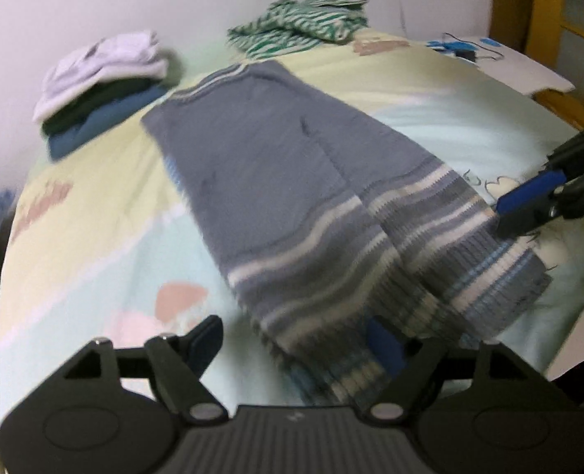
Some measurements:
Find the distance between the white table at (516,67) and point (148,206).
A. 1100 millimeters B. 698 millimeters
A
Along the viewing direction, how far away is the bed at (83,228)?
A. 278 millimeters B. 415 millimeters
A
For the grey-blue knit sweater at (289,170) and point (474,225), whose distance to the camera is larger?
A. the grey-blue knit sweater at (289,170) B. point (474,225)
A
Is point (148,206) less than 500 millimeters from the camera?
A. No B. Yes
B
